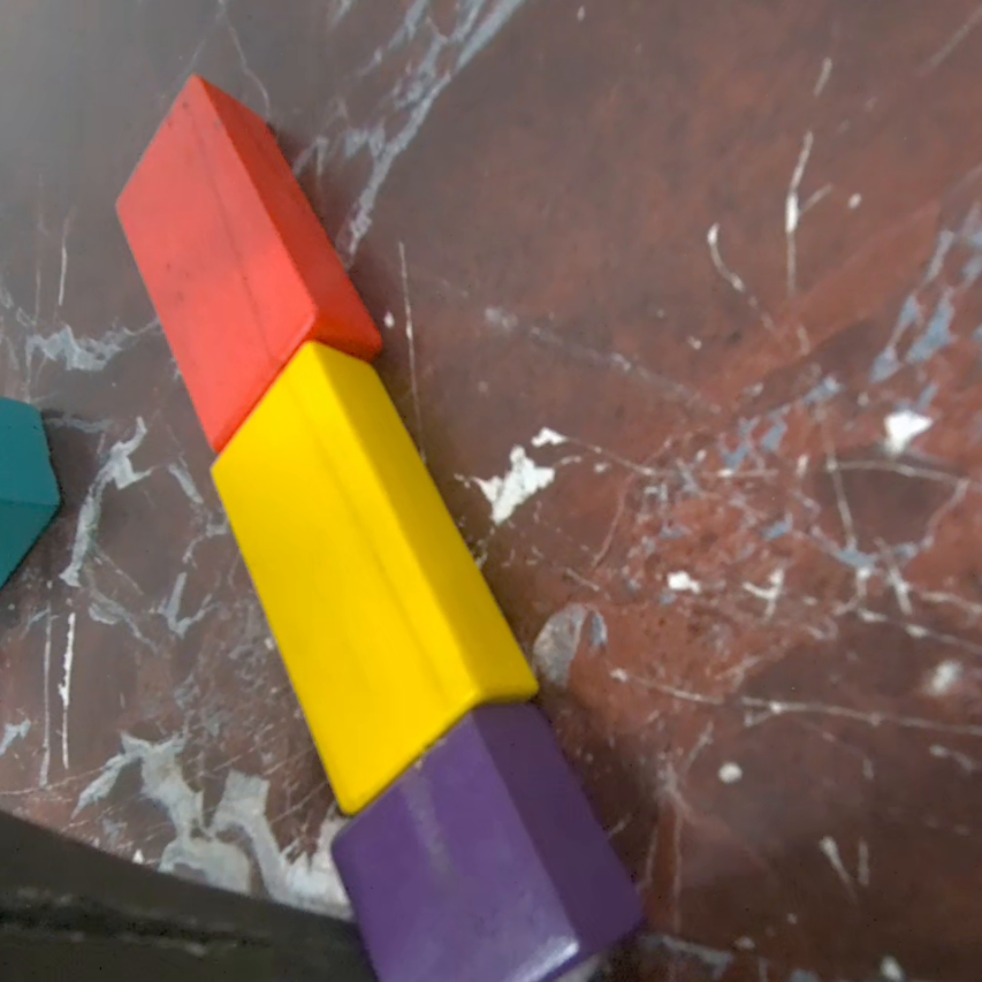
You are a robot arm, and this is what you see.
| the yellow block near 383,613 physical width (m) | 0.031 |
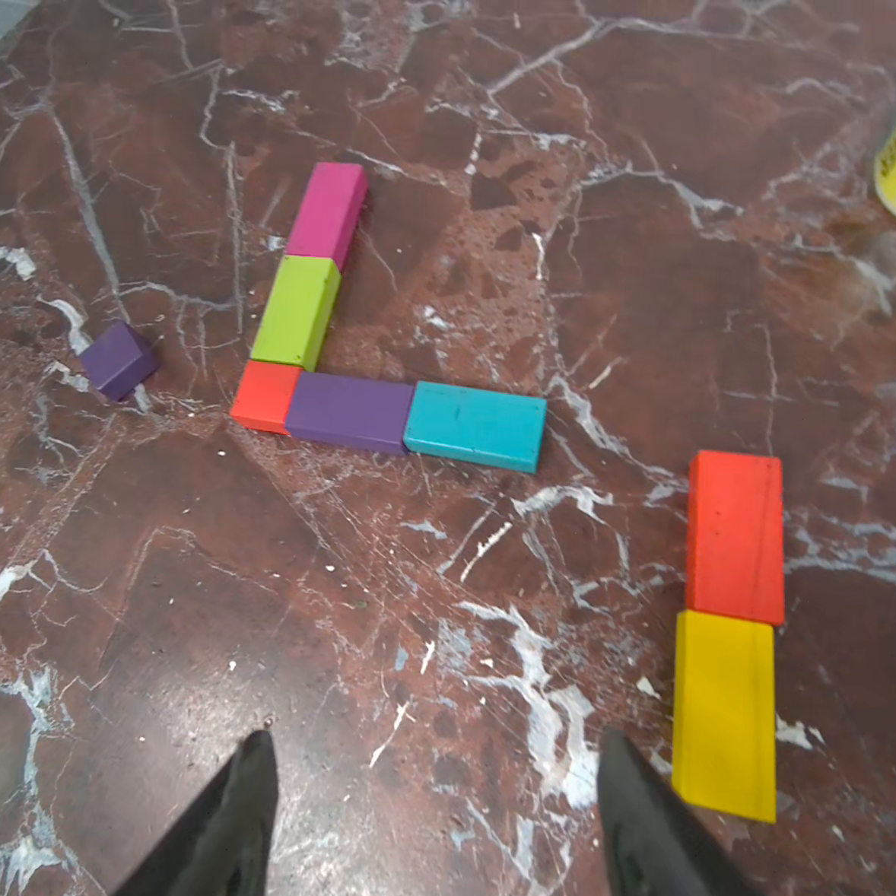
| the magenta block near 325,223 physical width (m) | 0.033 |
